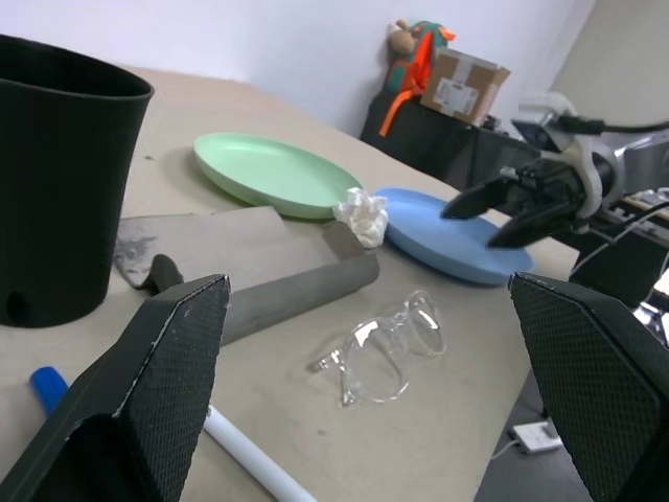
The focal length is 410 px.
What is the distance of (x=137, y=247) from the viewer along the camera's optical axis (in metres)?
0.272

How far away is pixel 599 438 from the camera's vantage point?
67 millimetres

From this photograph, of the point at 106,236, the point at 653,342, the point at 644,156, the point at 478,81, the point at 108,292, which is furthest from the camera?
the point at 478,81

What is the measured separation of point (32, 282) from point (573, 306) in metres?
0.218

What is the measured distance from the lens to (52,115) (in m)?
0.152

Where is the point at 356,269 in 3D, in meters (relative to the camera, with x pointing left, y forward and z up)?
(-0.017, 0.316, -0.012)

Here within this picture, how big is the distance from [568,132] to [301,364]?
286mm

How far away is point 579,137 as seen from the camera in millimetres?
341

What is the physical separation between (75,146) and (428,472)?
0.221 meters

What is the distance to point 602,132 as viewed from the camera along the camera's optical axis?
0.331m

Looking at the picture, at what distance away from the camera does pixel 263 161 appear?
1.683ft

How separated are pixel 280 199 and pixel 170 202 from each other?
0.099 meters

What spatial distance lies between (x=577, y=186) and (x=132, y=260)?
359 millimetres

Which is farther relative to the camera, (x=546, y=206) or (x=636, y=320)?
(x=546, y=206)

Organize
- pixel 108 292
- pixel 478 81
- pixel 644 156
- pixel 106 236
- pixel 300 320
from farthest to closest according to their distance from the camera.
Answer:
pixel 478 81 > pixel 644 156 > pixel 300 320 > pixel 108 292 > pixel 106 236

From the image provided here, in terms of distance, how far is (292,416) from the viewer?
210 mm

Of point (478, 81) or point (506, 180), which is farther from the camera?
point (478, 81)

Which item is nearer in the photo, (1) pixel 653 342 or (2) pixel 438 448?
(1) pixel 653 342

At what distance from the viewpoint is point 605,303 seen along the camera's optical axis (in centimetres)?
7.4

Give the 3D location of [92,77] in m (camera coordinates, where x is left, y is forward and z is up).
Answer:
(0.124, 0.208, 0.090)

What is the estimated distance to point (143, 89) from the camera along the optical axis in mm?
197

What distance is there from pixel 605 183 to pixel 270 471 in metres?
0.364

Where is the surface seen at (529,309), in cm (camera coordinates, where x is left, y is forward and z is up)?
(-4.4, 9.3, -1.3)
